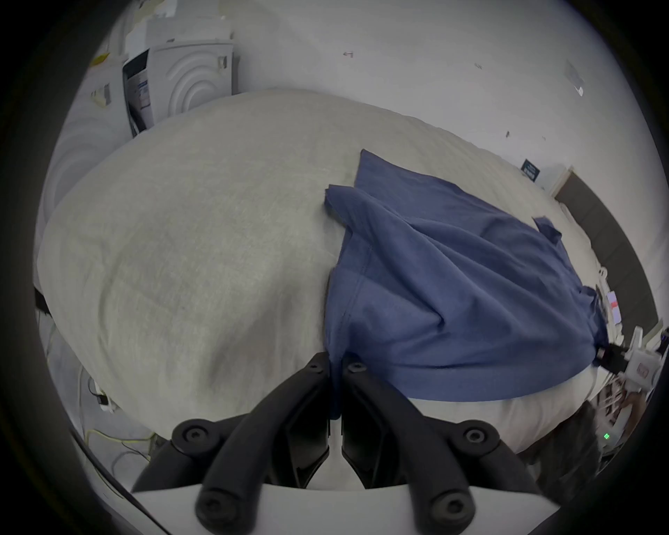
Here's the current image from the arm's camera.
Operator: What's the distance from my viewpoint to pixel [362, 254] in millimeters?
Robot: 158 millimetres
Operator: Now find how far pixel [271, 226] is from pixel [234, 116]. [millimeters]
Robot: 409 millimetres
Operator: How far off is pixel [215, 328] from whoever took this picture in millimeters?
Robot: 107 millimetres
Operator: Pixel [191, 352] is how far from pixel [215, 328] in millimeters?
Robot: 23 millimetres
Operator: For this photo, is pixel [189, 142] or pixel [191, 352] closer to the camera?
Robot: Pixel [191, 352]
